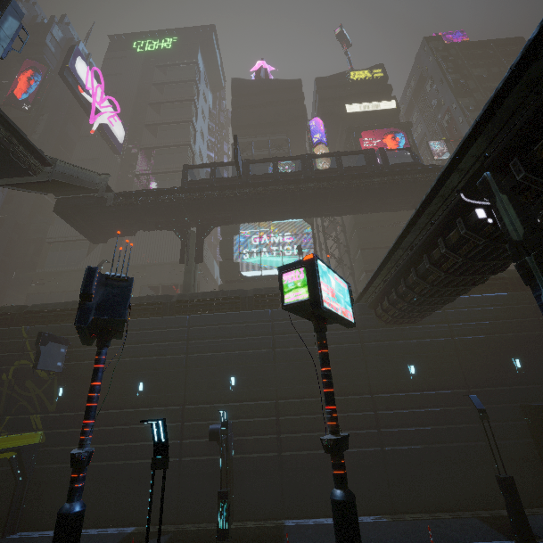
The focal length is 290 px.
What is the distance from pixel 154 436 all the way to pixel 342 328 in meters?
15.2

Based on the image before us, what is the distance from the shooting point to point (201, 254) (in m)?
27.2

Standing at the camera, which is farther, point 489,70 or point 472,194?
point 489,70

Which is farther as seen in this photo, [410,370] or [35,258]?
[35,258]

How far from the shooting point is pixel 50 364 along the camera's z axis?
18266 mm

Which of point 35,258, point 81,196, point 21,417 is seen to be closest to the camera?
point 21,417

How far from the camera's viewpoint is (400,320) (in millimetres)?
18333

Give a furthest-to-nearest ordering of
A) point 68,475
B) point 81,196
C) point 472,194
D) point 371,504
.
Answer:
1. point 81,196
2. point 68,475
3. point 371,504
4. point 472,194

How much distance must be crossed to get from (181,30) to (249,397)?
8066cm

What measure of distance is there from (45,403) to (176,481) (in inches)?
408

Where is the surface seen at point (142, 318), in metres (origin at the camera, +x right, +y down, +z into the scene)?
(-9.49, 3.47, 20.87)

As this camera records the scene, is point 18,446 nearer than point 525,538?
No

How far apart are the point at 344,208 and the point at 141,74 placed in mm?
57027

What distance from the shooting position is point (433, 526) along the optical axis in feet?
46.1

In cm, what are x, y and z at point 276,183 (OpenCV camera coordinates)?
(48, -808, 2603)

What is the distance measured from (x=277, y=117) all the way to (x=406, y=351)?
3976 centimetres

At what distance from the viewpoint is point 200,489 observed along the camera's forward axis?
54.5 feet

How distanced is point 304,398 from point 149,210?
21643mm

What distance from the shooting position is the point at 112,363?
19604mm

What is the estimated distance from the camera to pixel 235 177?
26759 millimetres

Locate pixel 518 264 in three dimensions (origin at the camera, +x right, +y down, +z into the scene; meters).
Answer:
(6.96, -0.20, 8.12)

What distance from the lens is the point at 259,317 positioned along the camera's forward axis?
20.4 metres

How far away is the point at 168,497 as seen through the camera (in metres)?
16.5
